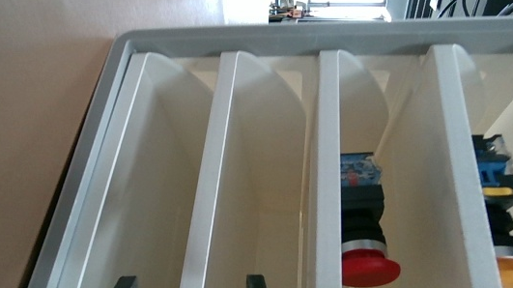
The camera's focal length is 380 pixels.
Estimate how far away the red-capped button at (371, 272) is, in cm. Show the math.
Real span: about 2.1 cm
Edge pixels: (371, 249), (371, 286)
Span in pixels = 286 - 249 = 37 px
Depth = focal length * real span / span in pixels = 380 * 2.1 / 37 = 21.6 cm
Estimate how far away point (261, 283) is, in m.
0.15
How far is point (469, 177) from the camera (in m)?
0.18
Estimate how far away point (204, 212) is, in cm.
20.5
